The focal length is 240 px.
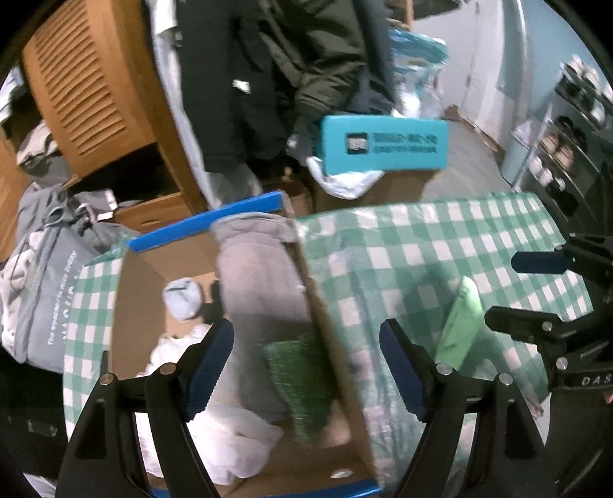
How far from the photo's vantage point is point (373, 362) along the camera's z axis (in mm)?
243

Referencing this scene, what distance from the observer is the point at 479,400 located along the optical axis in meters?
0.054

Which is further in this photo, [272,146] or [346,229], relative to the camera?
[272,146]

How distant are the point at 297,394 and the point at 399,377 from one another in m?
0.120

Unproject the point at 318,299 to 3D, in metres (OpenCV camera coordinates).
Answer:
(0.011, 0.034, 0.191)

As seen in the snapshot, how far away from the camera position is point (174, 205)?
0.702 meters

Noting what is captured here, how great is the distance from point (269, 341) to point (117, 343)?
174 mm

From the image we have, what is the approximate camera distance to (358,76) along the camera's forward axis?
37.4 centimetres

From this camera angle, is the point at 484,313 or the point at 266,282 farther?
the point at 484,313

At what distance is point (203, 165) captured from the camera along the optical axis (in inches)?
19.83

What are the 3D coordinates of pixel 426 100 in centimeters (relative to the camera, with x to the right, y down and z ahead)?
(31.6, -41.0, 44.6)

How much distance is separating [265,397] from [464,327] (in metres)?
0.267

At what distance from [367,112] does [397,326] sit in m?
0.531

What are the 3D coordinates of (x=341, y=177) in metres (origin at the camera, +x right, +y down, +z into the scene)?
(0.082, -0.183, 0.505)

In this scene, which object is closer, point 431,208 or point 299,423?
point 299,423

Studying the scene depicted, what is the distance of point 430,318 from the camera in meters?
0.275

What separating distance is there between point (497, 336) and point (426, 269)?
0.163 metres

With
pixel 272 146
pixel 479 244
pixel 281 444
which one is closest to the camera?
pixel 281 444

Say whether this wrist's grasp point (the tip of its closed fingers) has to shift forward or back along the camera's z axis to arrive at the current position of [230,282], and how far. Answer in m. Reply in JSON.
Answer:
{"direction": "forward", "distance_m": 0.074}

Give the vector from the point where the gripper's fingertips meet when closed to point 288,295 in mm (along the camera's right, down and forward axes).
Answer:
(-16, 2, 103)

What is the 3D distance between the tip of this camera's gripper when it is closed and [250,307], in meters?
0.082

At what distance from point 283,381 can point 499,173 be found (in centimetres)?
159.0

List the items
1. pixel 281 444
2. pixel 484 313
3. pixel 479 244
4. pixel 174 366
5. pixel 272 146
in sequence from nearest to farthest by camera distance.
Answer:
pixel 174 366, pixel 281 444, pixel 484 313, pixel 479 244, pixel 272 146

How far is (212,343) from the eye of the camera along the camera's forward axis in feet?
0.288

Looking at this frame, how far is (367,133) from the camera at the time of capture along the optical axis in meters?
0.448

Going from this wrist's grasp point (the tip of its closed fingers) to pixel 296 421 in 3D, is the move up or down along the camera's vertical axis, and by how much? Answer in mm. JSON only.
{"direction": "down", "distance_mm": 104}

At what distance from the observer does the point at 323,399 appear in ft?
0.621
